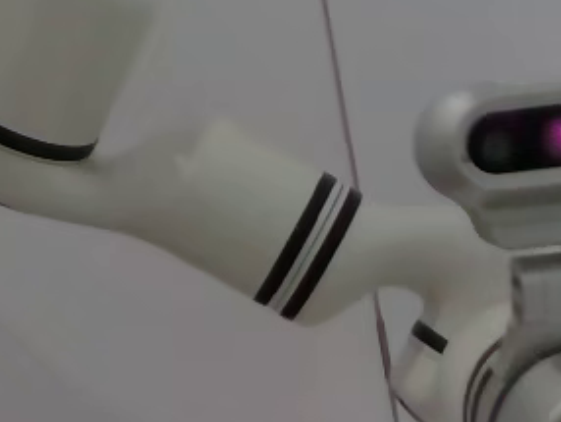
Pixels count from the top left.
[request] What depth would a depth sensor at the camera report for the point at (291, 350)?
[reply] 80.6 cm
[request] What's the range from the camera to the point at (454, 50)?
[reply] 81.3 cm
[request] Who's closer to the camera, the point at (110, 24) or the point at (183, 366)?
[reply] the point at (110, 24)
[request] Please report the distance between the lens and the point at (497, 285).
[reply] 48.5 cm
